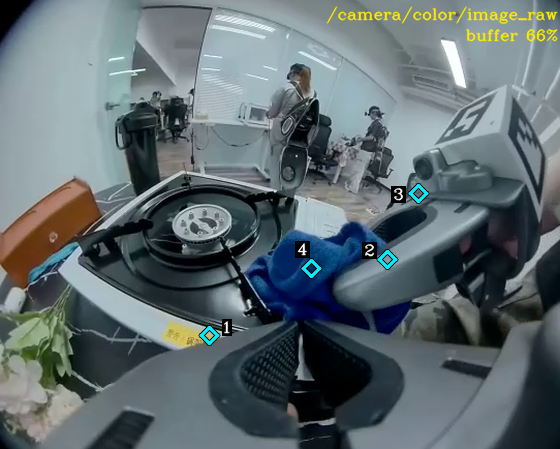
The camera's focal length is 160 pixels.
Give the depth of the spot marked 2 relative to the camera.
Approximately 67 millimetres
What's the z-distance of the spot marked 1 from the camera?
Approximately 86 millimetres
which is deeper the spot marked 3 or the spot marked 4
The spot marked 3
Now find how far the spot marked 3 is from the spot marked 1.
Approximately 201 millimetres
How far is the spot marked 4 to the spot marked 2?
Approximately 41 millimetres
